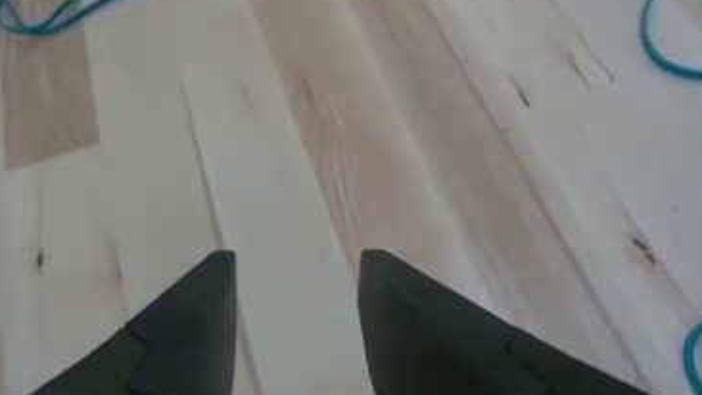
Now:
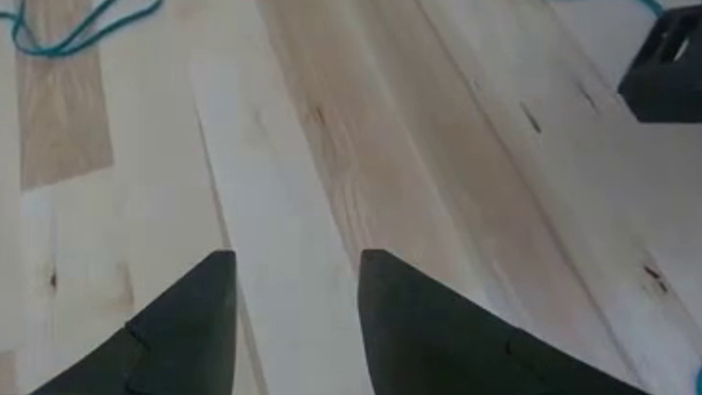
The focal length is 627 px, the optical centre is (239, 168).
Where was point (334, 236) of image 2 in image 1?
[322, 208]
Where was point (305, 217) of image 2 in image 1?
[293, 193]
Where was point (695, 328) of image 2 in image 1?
[683, 299]
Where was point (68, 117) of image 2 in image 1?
[52, 96]
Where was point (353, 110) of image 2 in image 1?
[341, 85]
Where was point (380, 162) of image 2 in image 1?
[368, 137]
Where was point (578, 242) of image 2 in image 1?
[566, 215]
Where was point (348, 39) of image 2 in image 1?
[335, 14]
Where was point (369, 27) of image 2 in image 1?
[357, 2]
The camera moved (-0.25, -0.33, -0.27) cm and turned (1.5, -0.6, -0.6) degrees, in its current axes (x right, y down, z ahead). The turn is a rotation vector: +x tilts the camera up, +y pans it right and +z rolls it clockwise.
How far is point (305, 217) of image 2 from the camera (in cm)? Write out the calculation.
In image 1: (293, 193)
Lens distortion: small
Without the rotation = (293, 193) rotated by (-1.5, 0.6, 0.6) degrees = (299, 210)
Shift in y = 210 − 217 = -7 px, too small to triangulate
Estimated depth ≈ 26.1 cm
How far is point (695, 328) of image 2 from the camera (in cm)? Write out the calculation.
In image 1: (683, 299)
Lens distortion: small
Without the rotation = (683, 299) rotated by (-1.5, 0.6, 0.6) degrees = (694, 322)
Shift in y = 322 − 328 = -6 px, too small to triangulate
Estimated depth ≈ 21.3 cm
